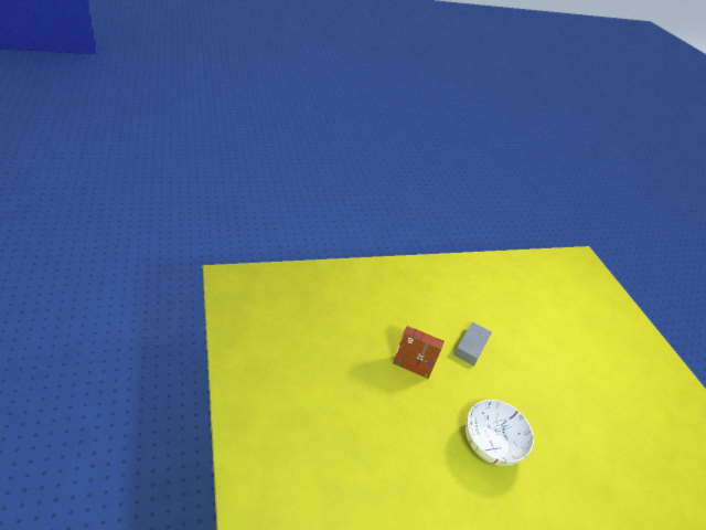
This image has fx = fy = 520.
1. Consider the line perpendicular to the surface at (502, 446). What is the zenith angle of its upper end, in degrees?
1
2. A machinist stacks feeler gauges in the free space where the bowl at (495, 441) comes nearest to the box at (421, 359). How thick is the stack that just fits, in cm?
10.3
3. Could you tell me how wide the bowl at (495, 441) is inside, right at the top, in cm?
11.4
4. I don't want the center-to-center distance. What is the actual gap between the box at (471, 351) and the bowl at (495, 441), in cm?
10.9
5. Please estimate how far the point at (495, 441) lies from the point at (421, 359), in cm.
19.4
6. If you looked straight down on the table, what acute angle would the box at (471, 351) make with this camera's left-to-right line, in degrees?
59
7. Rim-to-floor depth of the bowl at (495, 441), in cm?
4.6
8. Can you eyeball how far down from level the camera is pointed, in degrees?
42
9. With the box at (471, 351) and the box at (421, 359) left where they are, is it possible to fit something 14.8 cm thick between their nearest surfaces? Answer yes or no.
no
